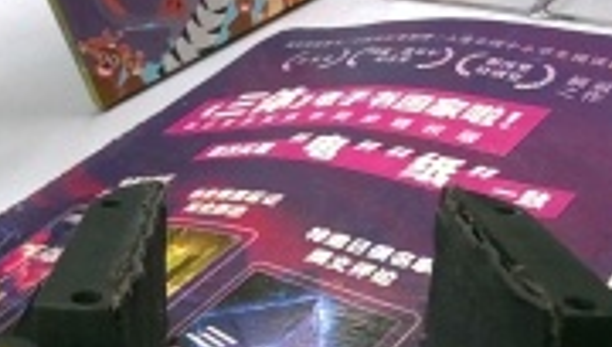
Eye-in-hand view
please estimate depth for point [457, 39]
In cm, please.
24.6 cm.
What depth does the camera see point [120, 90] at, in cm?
35.2 cm.
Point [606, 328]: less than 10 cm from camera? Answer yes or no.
Yes.
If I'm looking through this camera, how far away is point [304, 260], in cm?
16.9 cm.
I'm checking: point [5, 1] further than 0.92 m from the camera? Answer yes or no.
No.
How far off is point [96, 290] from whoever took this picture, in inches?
2.9 in.
